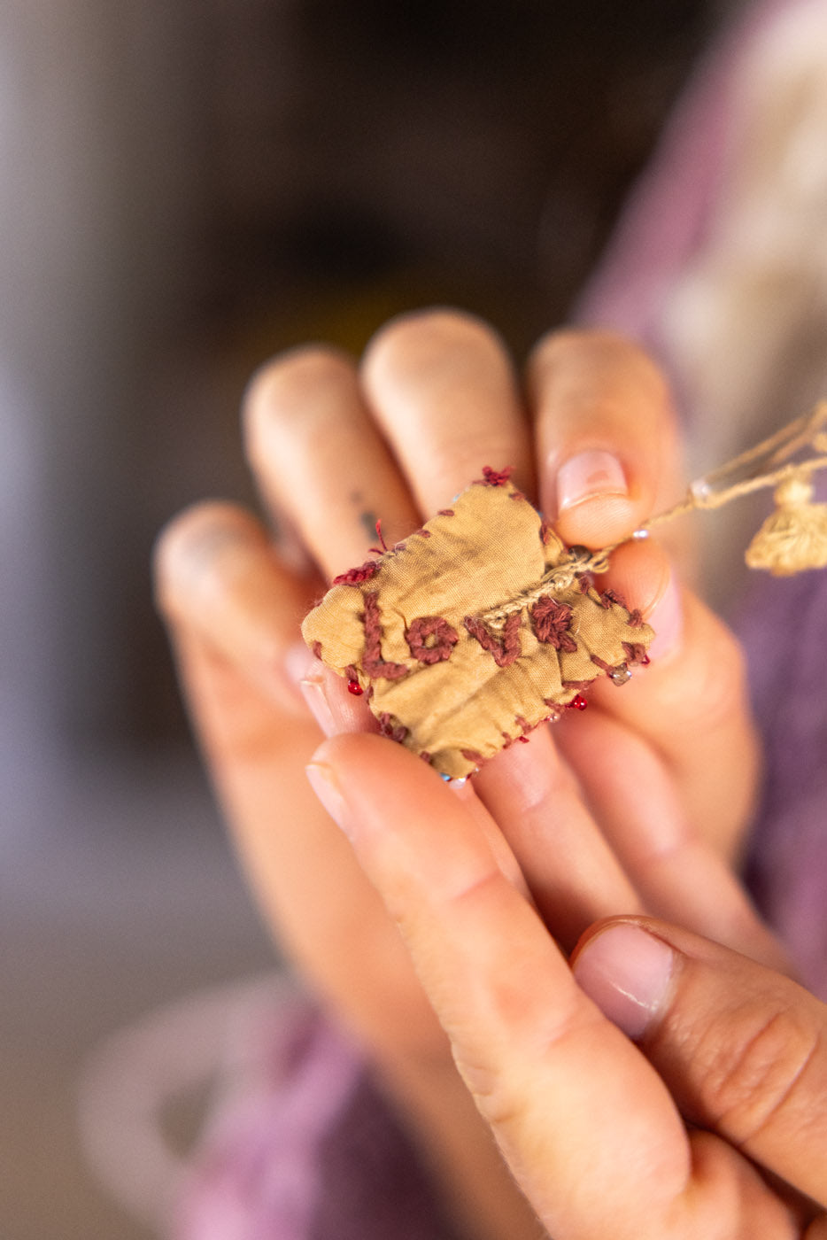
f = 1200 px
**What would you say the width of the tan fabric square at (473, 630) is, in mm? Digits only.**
36

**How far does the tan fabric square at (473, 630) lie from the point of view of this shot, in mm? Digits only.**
168

